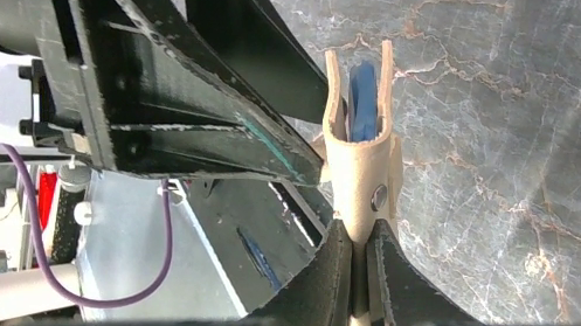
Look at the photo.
<question>Fingertips to the tan leather at (364, 164), what's the distance?</question>
<answer>about 3.7 cm</answer>
